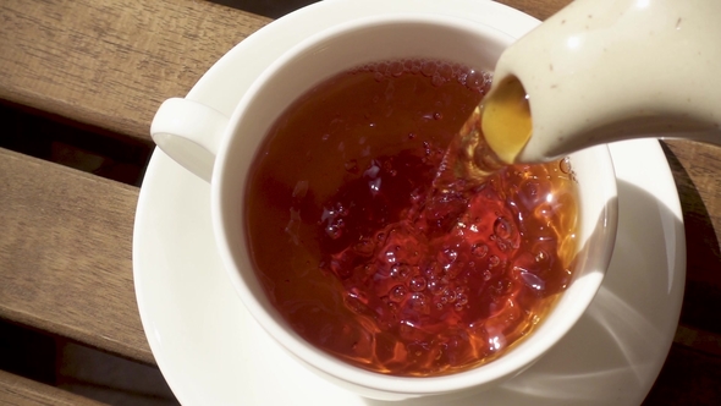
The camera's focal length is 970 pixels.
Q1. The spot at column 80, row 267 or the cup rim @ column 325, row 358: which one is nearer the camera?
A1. the cup rim @ column 325, row 358

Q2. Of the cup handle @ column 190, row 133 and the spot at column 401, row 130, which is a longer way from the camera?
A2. the spot at column 401, row 130

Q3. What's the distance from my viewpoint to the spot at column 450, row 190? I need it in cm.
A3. approximately 28.5 centimeters

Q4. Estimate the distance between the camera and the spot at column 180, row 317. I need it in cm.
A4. approximately 26.8 centimeters

